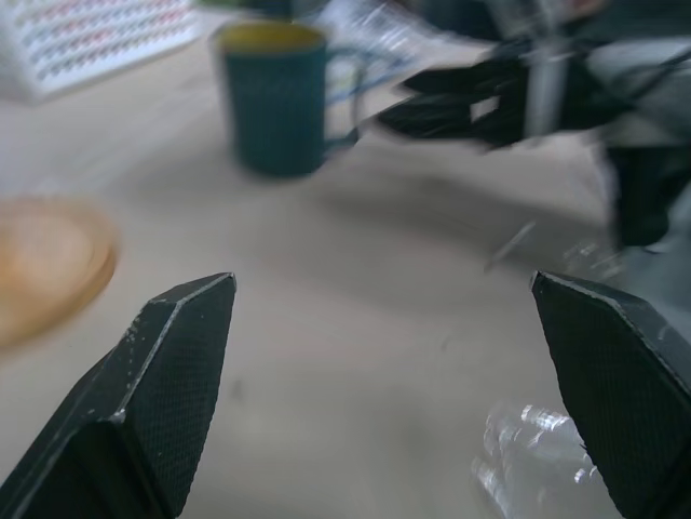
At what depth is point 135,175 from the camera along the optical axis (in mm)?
322

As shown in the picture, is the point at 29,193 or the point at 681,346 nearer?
the point at 681,346

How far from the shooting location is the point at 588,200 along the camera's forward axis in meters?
0.309

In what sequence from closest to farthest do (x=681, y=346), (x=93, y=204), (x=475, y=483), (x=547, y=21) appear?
(x=681, y=346), (x=475, y=483), (x=547, y=21), (x=93, y=204)

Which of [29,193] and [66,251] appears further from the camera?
[29,193]

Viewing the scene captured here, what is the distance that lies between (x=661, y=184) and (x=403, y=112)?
0.525 feet

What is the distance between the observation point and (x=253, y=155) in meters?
0.317

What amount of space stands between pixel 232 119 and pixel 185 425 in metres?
0.279

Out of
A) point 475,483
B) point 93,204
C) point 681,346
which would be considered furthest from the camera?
point 93,204

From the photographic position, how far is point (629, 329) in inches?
2.65

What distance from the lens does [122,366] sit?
0.202 feet

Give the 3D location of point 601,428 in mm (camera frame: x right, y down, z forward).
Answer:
(46, 30, 75)

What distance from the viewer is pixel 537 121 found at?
0.252 meters

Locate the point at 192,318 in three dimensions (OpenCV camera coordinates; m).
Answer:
(-0.027, 0.010, 0.075)

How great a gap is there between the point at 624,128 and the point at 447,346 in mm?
160

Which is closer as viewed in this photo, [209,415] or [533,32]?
[209,415]

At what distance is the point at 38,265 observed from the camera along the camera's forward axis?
23.2cm

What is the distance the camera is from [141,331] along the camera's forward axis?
2.63 inches

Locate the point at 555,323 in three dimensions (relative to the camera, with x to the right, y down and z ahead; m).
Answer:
(0.045, 0.013, 0.090)

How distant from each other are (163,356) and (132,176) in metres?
0.300

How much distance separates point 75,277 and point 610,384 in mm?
249

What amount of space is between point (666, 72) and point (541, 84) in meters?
0.059

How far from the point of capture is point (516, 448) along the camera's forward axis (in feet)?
0.575
